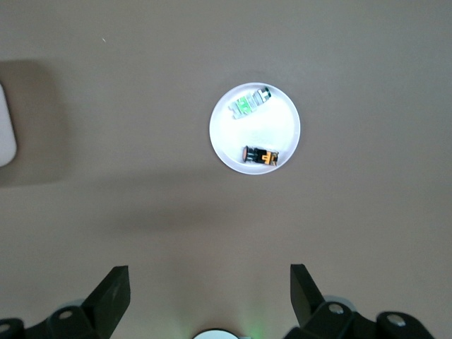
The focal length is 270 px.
the green-topped switch at (x=249, y=103) lateral offset from jaws (centimeters; count right as positive) = 6
the orange switch at (x=260, y=156) alignment move from the gripper's centerline (centimeters; count right and down as positive) = 8, -4
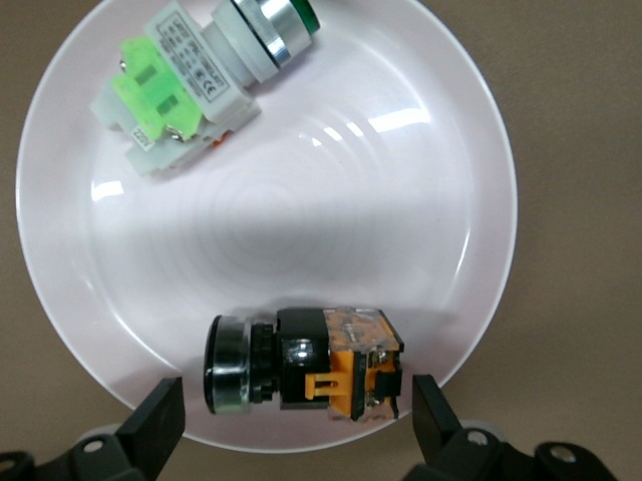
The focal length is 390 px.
the green-topped switch at (x=201, y=74) lateral offset from jaws (centimeters; positive means right) = -3
the pink plate at (x=301, y=210) alignment move from the gripper's centerline (centimeters; positive means right and down) = 0, -7
